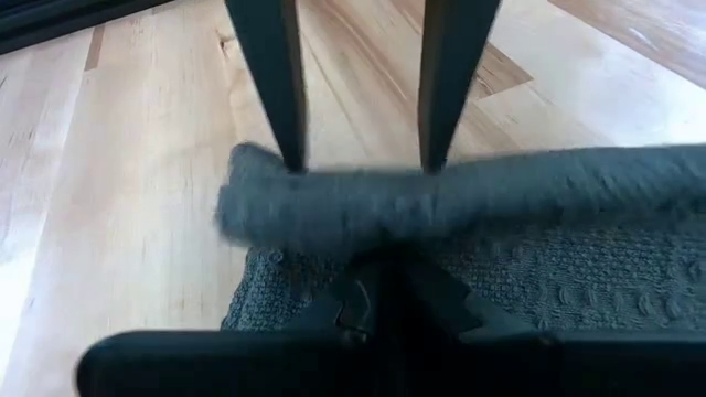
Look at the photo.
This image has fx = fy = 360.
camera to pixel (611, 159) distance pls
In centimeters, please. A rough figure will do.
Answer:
Depth: 11 centimeters.
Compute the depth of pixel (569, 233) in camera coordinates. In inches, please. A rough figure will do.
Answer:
About 4 inches from the camera.
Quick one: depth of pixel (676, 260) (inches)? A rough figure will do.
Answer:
That's 4 inches.
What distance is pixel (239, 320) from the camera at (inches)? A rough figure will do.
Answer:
Estimated at 4 inches.
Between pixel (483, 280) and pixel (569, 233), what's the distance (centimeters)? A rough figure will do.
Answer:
approx 3 centimeters
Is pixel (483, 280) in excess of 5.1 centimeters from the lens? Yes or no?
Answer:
Yes
